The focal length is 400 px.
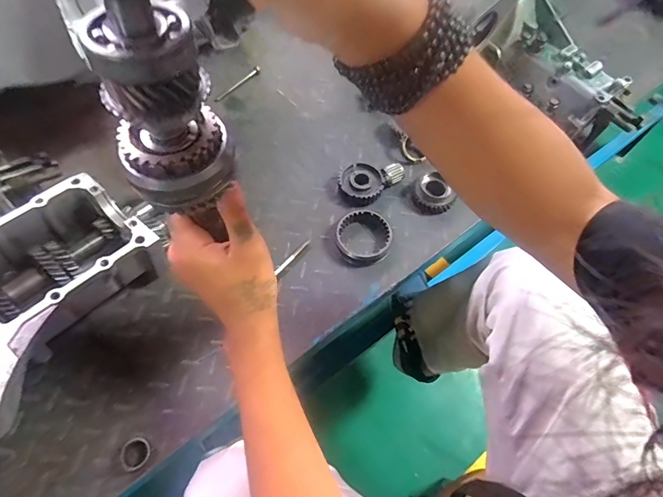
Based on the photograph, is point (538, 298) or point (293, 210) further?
point (293, 210)

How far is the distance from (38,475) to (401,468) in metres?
0.830

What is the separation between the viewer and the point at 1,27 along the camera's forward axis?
46.5 centimetres

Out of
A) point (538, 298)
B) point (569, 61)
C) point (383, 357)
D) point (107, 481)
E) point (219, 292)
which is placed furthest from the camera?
point (383, 357)

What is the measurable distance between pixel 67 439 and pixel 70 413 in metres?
0.029

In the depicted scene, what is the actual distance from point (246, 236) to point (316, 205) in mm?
303

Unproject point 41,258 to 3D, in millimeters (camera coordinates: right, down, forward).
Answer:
(-322, 11, 457)

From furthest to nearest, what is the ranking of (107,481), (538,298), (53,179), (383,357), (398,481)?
(383,357), (398,481), (53,179), (538,298), (107,481)

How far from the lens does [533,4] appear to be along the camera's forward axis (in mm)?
658

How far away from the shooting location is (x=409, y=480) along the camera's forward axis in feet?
3.297

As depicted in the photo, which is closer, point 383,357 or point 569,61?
point 569,61

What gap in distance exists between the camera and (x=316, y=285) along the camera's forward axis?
547mm

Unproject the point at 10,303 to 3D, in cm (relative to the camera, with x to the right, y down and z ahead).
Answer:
(-33.9, 5.8, 43.5)

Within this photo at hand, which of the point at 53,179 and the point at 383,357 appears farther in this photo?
the point at 383,357

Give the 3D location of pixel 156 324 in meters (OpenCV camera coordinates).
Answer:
(-0.219, 0.095, 0.512)

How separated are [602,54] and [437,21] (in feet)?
2.972

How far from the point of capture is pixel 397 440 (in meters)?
1.051

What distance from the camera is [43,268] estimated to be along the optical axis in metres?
0.456

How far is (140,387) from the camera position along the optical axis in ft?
1.563

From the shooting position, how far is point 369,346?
1.137 m

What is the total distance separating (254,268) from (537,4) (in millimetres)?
675

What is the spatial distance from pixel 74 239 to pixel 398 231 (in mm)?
431

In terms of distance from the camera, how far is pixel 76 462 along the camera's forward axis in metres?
0.432
